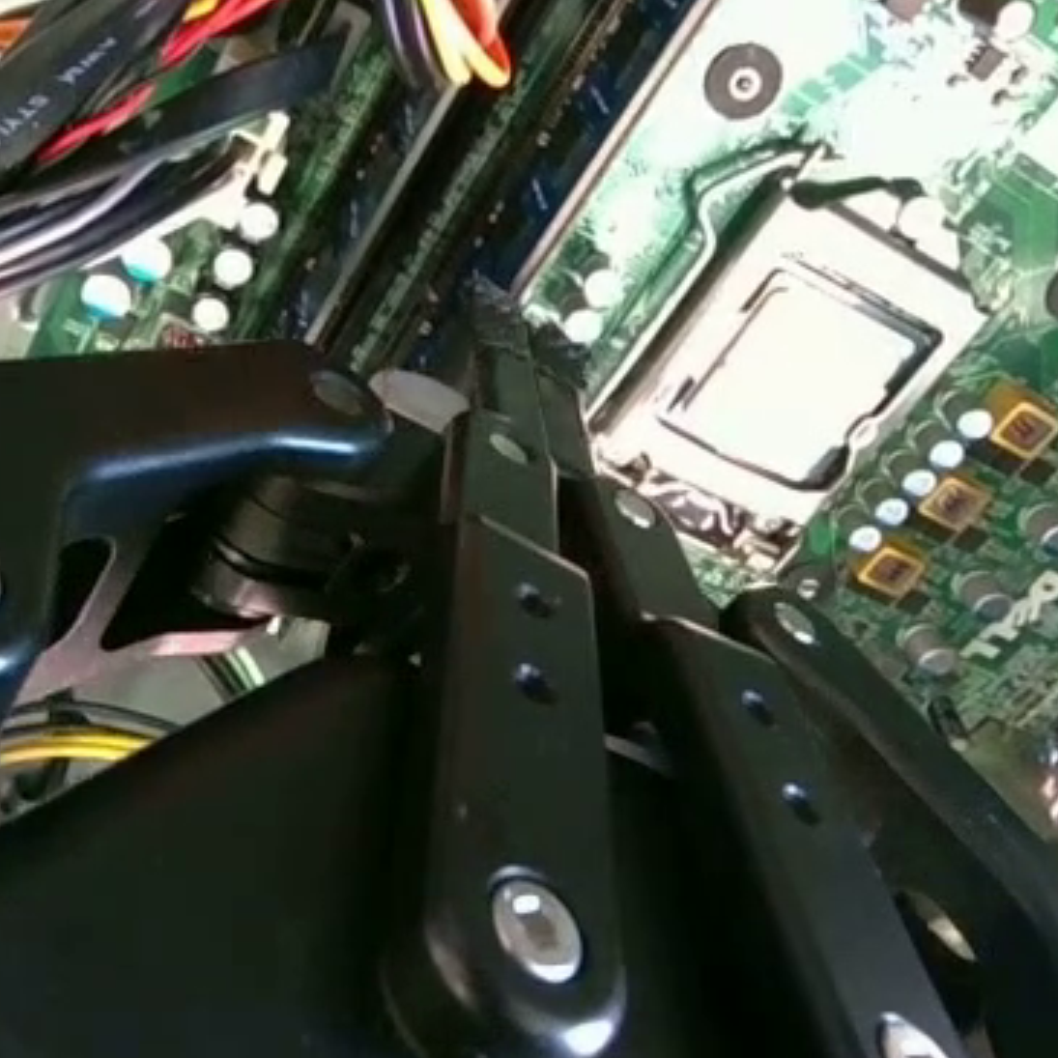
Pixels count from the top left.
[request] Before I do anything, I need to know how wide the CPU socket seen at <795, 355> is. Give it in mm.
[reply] 55 millimetres
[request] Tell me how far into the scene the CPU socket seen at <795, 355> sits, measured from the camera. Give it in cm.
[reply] 19.6 centimetres
